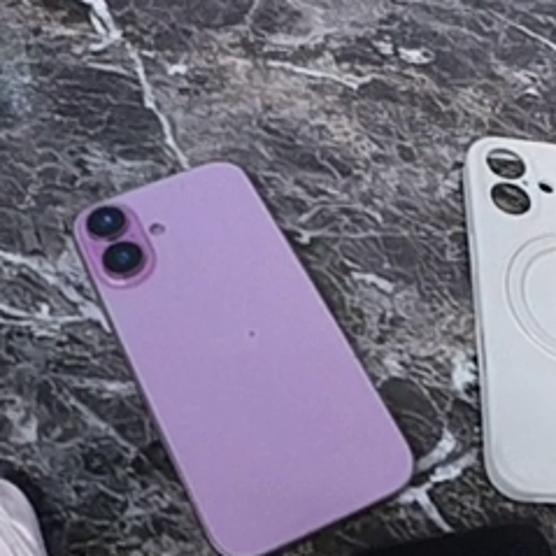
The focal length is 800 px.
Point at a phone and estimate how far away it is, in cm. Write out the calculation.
Location: (280, 436)
Endpoints: (147, 397), (329, 310)
Size in the image = √((329 - 147)² + (397 - 310)²) = 202 px
Physical size ≈ 6.9 cm
Depth = focal length · physical size / size in the image = 800 · 6.9 / 202 = 27.3 cm
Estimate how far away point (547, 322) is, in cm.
26.9
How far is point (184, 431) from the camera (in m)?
0.253
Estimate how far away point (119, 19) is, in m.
0.348
